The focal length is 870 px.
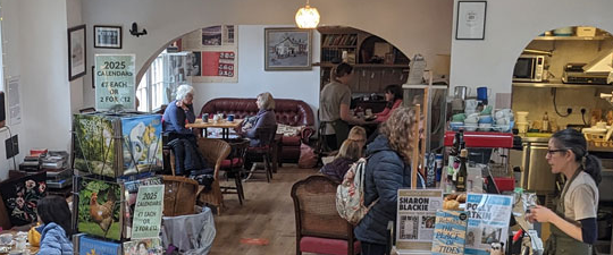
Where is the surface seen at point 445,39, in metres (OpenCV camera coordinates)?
(1.51, -0.98, 9.98)

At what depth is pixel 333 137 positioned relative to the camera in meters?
13.4

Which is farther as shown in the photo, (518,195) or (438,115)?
(438,115)

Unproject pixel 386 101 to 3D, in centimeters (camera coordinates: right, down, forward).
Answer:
(120, -40, 1368)

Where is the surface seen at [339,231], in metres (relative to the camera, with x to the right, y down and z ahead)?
(0.29, 0.94, 7.95)

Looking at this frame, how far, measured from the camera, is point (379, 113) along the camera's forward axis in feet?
44.5

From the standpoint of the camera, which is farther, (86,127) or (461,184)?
(461,184)

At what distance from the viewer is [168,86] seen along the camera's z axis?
14.5m

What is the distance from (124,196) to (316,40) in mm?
10308

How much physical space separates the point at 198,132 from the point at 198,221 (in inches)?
231

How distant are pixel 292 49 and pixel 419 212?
10.4 meters

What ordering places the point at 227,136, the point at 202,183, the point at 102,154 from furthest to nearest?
the point at 227,136, the point at 202,183, the point at 102,154

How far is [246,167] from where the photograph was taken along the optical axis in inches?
492

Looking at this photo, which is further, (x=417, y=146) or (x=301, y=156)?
(x=301, y=156)

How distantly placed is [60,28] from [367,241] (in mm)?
4584

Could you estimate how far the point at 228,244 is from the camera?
28.7ft

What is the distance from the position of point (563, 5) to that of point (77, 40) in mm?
4838

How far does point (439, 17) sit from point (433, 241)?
6.10 metres

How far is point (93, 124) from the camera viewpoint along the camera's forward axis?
14.3ft

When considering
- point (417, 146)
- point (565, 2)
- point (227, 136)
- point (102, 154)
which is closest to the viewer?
point (102, 154)

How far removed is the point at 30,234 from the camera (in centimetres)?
579

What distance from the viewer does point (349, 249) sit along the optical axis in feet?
26.0

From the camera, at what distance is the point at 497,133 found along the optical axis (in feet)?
24.0
